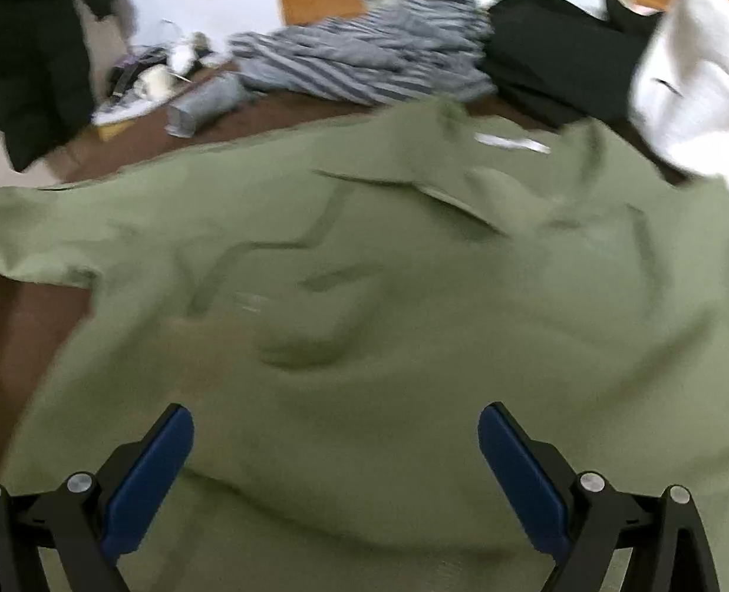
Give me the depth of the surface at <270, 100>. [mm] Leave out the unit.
418
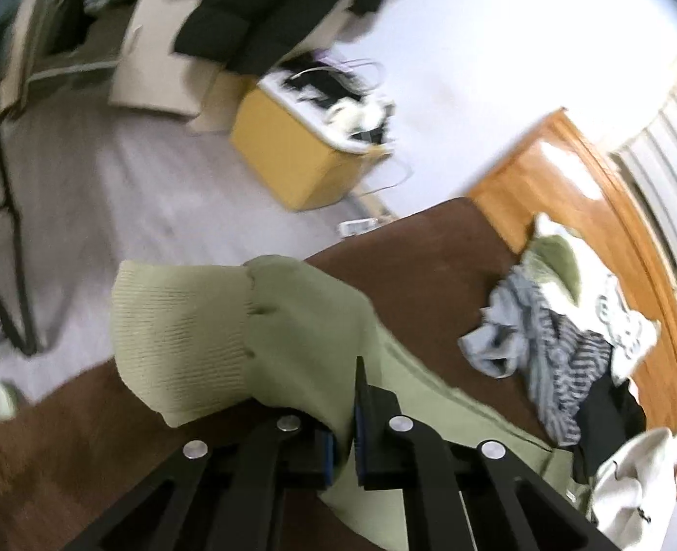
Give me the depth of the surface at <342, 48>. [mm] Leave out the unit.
1050
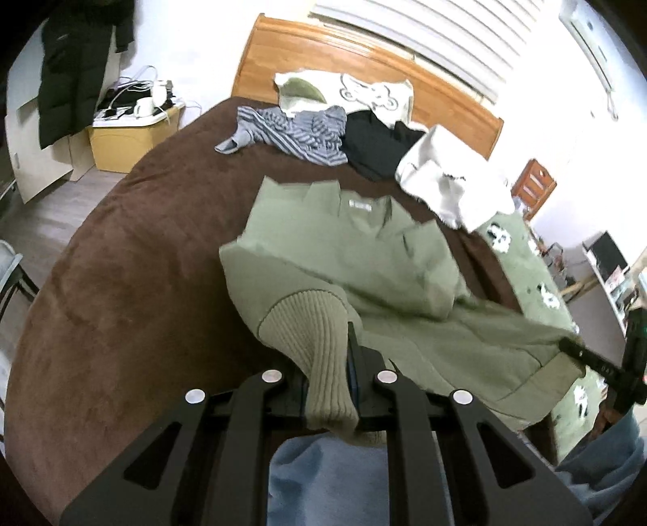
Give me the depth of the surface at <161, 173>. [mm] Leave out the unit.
443
